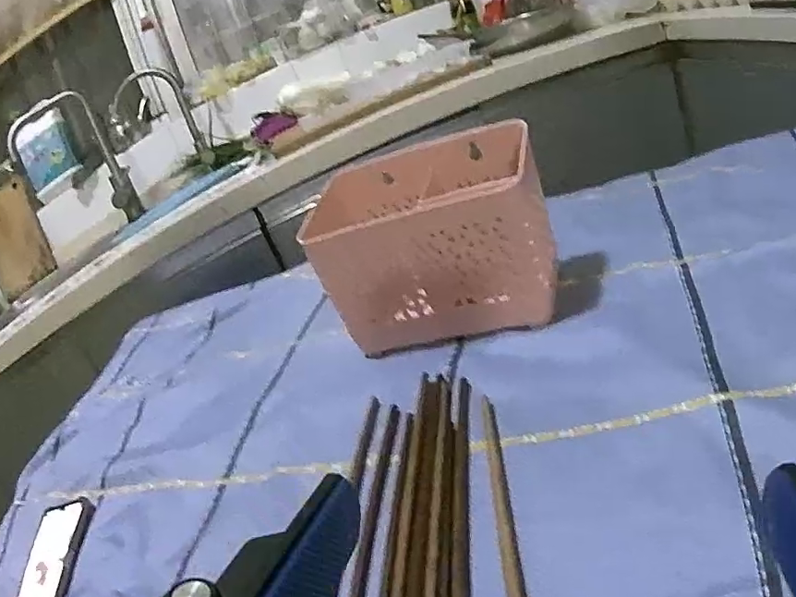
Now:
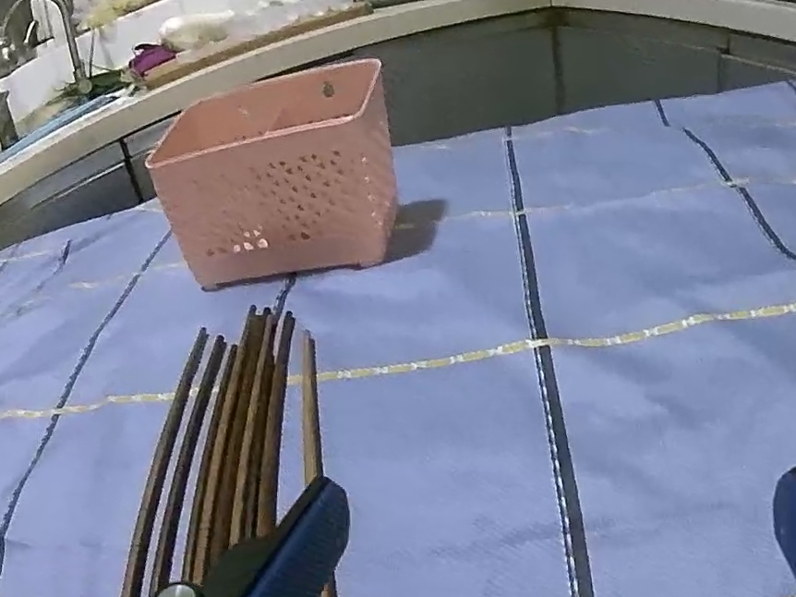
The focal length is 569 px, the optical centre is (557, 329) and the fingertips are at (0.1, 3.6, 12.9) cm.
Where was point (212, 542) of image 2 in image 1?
out of view
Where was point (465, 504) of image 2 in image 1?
[662, 561]
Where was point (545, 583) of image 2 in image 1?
out of view
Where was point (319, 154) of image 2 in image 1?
[480, 222]
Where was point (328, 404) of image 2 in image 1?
[514, 469]
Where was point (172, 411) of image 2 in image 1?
[349, 481]
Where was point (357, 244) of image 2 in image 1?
[525, 306]
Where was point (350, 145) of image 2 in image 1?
[511, 211]
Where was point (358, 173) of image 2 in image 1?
[522, 237]
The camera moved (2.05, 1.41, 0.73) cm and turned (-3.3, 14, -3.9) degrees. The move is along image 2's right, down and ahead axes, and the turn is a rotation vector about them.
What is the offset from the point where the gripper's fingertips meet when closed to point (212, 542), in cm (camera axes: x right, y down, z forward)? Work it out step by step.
Same point in image 1: out of view, so can't triangulate
Depth by eye ≈ 20.5 cm
Right of the camera ≈ -15.3 cm
Down from the camera ≈ 9.4 cm
From the fingertips = (right, down, depth) - fingertips = (-15.3, 9.4, 20.5) - (0.1, 3.6, 12.9) = (-15.4, 5.8, 7.6) cm
Between the fingers? no
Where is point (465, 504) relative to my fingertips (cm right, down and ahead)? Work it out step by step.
Same point in image 1: (662, 561)
Lens distortion: too large to triangulate
Depth by eye ≈ 22.2 cm
Right of the camera ≈ -3.7 cm
Down from the camera ≈ 7.1 cm
From the fingertips = (right, down, depth) - fingertips = (-3.7, 7.1, 22.2) - (0.1, 3.6, 12.9) = (-3.8, 3.5, 9.3) cm
Between the fingers? no
